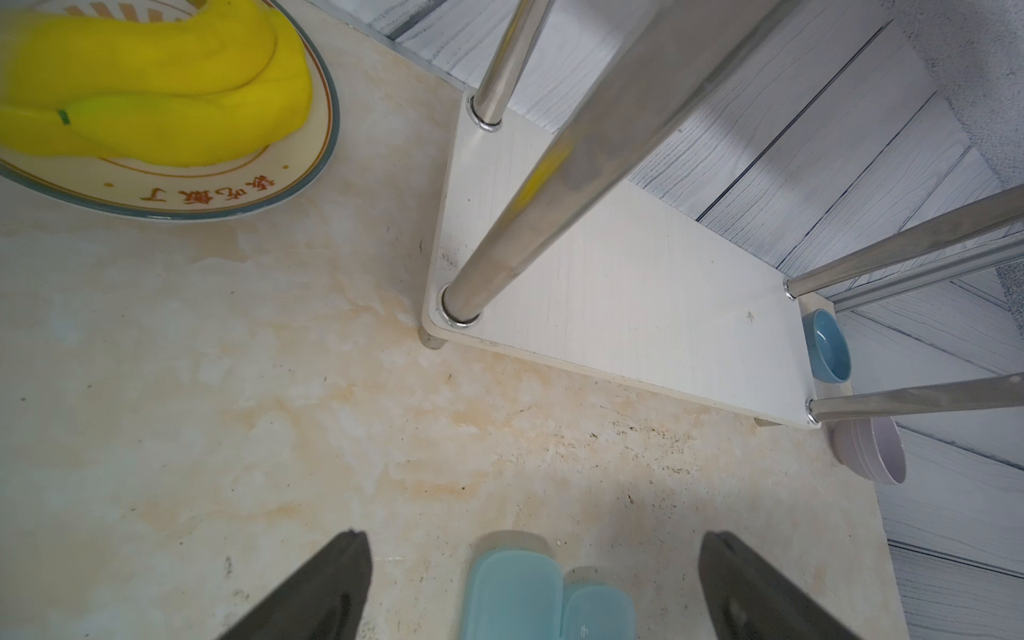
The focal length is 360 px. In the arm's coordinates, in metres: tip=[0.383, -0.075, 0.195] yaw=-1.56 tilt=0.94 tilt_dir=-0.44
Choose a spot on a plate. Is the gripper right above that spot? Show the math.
Plate: pixel (112, 185)
Going straight down, the gripper lands at: (386, 504)
Error right in the image ~ -0.170 m
Error up in the image ~ 0.159 m
Image right, in the arm's axes = (cos(yaw), sin(yaw)) = (cos(-1.56), sin(-1.56)) = (0.011, -1.000)
Image up, in the arm's axes = (-sin(yaw), cos(yaw)) = (1.000, 0.011)
Move = error right * image right + error up * image up = -0.170 * (0.011, -1.000) + 0.159 * (1.000, 0.011) = (0.157, 0.172) m
Target = tip + move = (0.383, -0.075) + (0.157, 0.172) = (0.540, 0.097) m
Distance to move = sqrt(0.157**2 + 0.172**2) = 0.233 m
Lined up (within 0.02 m)? 0.233 >= 0.02, so no
